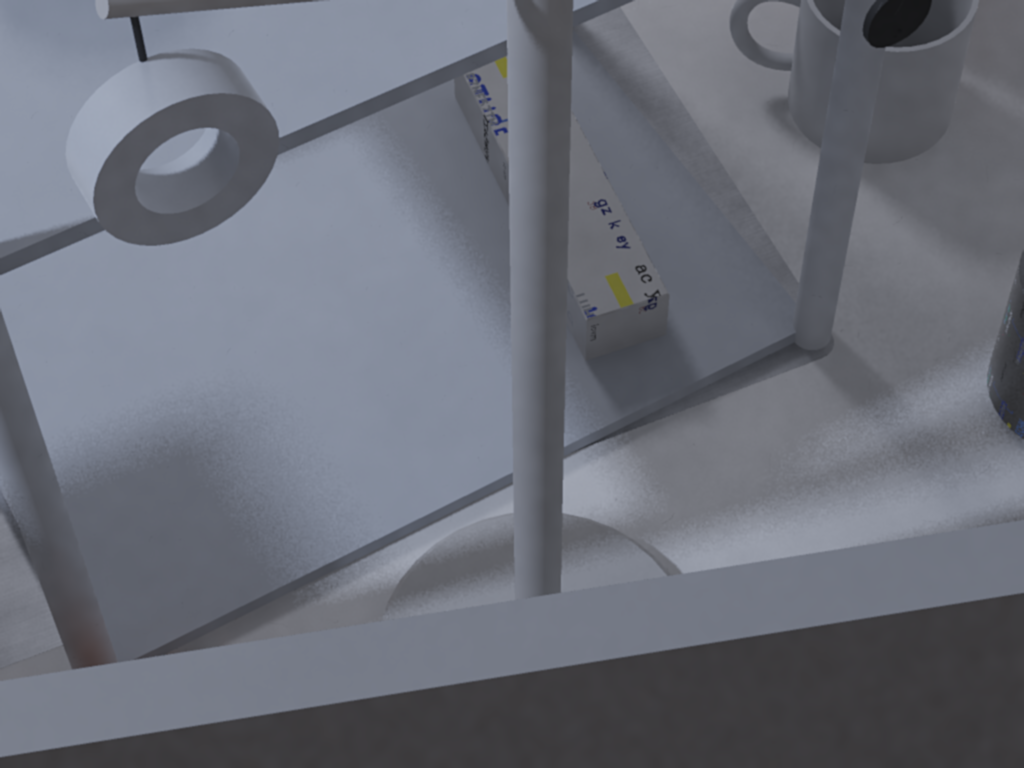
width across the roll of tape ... 6 centimeters.
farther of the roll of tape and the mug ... The mug.
